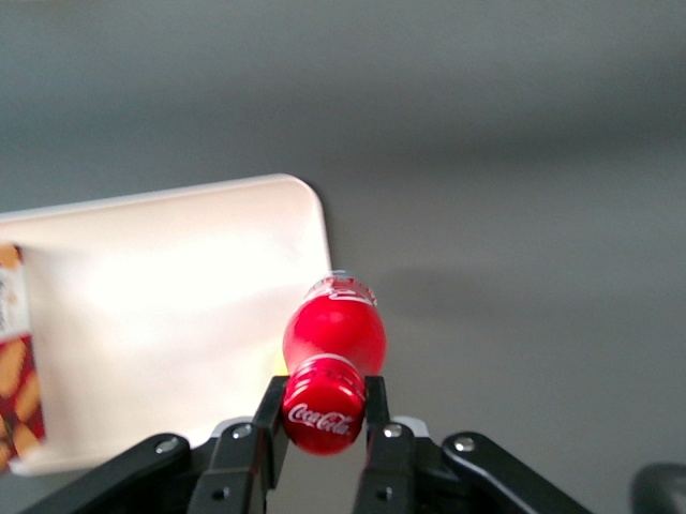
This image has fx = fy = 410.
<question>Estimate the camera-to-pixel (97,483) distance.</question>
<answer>3.6 inches</answer>
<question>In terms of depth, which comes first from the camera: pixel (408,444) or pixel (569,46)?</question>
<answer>pixel (408,444)</answer>
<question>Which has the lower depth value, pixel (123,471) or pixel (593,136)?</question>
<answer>pixel (123,471)</answer>
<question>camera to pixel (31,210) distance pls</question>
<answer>16.1 inches</answer>
